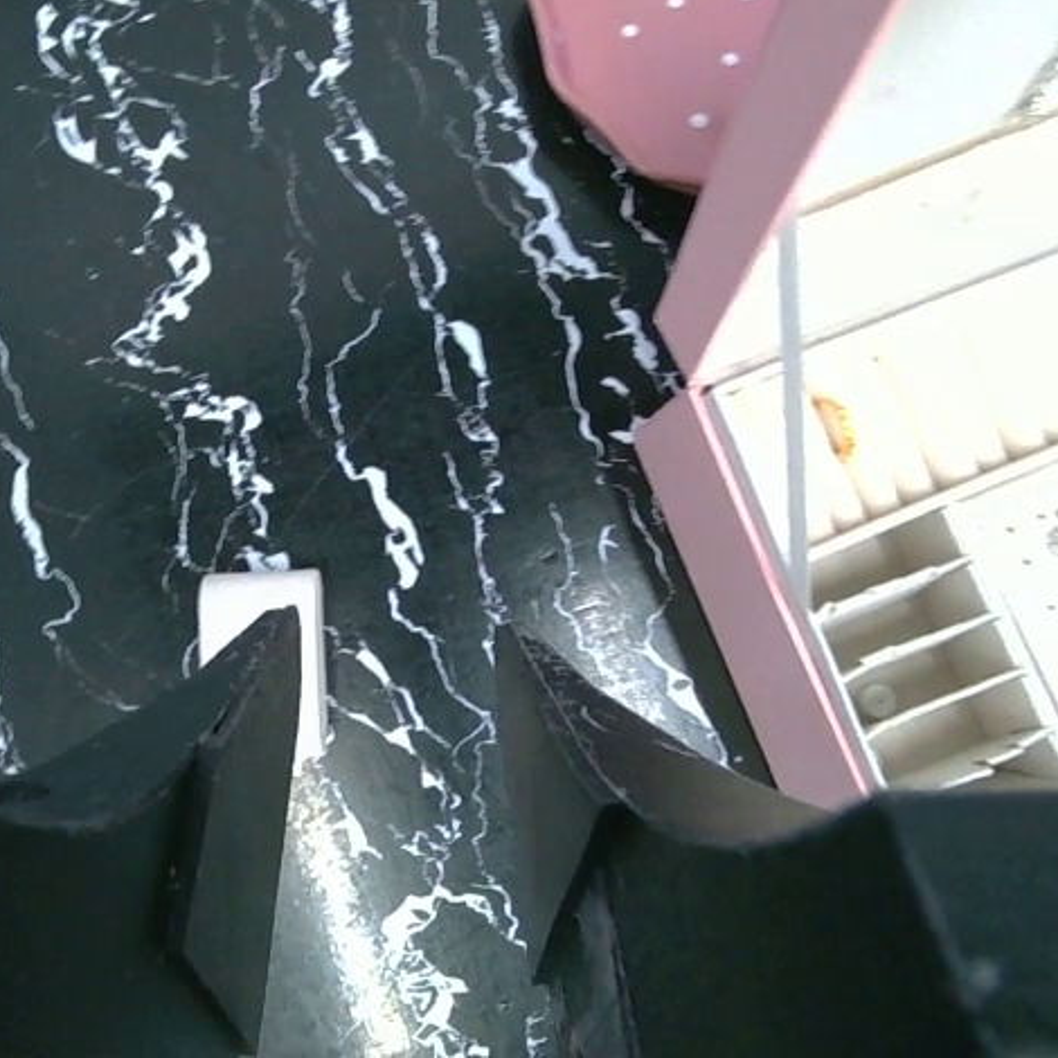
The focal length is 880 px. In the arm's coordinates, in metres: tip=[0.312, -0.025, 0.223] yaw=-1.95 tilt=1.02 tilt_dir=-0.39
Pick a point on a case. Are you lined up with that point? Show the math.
Case: at (888, 462)
Going straight down, the gripper lands at: (400, 652)
Offset right in the picture ≈ 0.166 m
Offset up in the picture ≈ 0.065 m
Picture right, in the arm's axes = (cos(yaw), sin(yaw)) = (cos(-1.95), sin(-1.95)) = (-0.370, -0.929)
Picture up, in the arm's axes = (-sin(yaw), cos(yaw)) = (0.929, -0.370)
Move = offset right × picture right + offset up × picture up = 0.166 × (-0.370, -0.929) + 0.065 × (0.929, -0.370) = (-0.001, -0.178) m
New position = tip + move = (0.312, -0.025) + (-0.001, -0.178) = (0.311, -0.203) m
Length of the move = √((-0.001)² + (-0.178)²) = 0.178 m
Lined up (within 0.02 m)? 0.178 ≥ 0.02, so no
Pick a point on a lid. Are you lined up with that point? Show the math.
Lid: at (856, 68)
Going straight down, the gripper lands at: (400, 652)
Offset right in the picture ≈ 0.085 m
Offset up in the picture ≈ 0.108 m
Picture right, in the arm's axes = (cos(yaw), sin(yaw)) = (cos(-1.95), sin(-1.95)) = (-0.370, -0.929)
Picture up, in the arm's axes = (-sin(yaw), cos(yaw)) = (0.929, -0.370)
Move = offset right × picture right + offset up × picture up = 0.085 × (-0.370, -0.929) + 0.108 × (0.929, -0.370) = (0.069, -0.119) m
New position = tip + move = (0.312, -0.025) + (0.069, -0.119) = (0.381, -0.144) m
Length of the move = √(0.069² + (-0.119)²) = 0.138 m
Lined up (within 0.02 m)? 0.138 ≥ 0.02, so no
